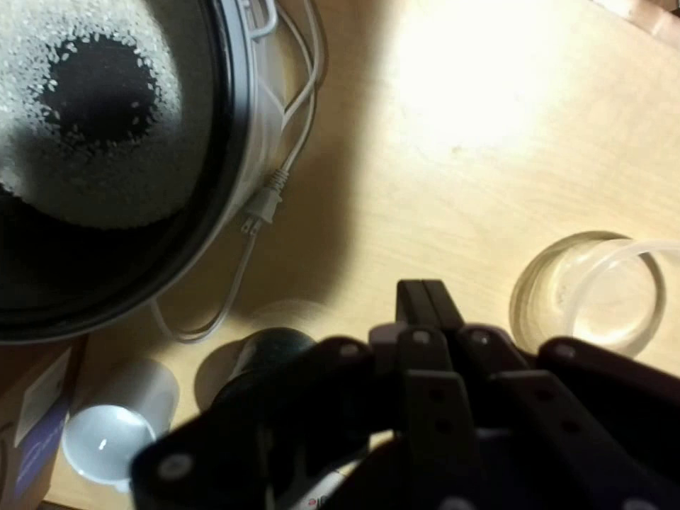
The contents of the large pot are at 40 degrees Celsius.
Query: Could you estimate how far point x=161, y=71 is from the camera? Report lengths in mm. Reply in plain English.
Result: Point x=161, y=71 lies at roughly 330mm from the camera.
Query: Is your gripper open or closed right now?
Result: My gripper looks closed, with its fingertips together.
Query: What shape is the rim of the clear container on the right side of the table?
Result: Round
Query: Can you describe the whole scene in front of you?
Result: You are looking down at a light wooden table with a large dark-lined pot holding what looks like rice grains and a white cord with a plug beside it. A clear round container sits on the right, and a pale cup, a dark round object and part of a box are at the lower left. Your black gripper covers much of the bottom of the view.
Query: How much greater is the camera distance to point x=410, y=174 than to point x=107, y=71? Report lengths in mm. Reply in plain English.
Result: Relative to point x=107, y=71, point x=410, y=174 is further back by 122mm.
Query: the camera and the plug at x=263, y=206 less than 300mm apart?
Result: no
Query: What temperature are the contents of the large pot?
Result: The contents of the large pot are at 40 degrees Celsius.
